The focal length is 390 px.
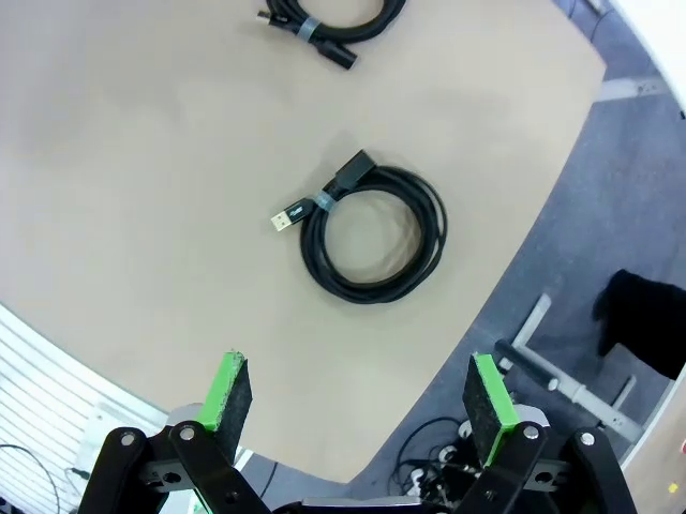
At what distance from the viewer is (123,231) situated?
0.29m

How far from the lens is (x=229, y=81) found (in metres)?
0.29

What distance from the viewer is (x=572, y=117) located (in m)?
0.36

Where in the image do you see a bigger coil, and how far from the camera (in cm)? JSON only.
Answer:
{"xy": [430, 230], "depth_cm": 32.3}

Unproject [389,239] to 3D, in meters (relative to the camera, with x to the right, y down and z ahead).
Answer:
(0.040, -0.024, 0.343)

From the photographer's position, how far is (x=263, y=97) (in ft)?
0.97

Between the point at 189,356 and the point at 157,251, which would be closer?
the point at 157,251

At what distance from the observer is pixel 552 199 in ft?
4.50

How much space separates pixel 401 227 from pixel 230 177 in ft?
0.51

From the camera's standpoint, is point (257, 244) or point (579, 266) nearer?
point (257, 244)

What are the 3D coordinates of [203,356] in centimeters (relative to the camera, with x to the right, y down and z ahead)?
(-12.9, 8.2, 33.0)

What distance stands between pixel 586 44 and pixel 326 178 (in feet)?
1.19

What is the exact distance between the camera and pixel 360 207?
0.33m

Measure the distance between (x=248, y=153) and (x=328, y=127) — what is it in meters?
0.07

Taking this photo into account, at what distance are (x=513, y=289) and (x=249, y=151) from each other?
1342 mm

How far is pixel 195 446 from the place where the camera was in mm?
84

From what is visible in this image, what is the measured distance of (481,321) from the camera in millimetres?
1409

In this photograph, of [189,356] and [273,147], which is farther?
[189,356]
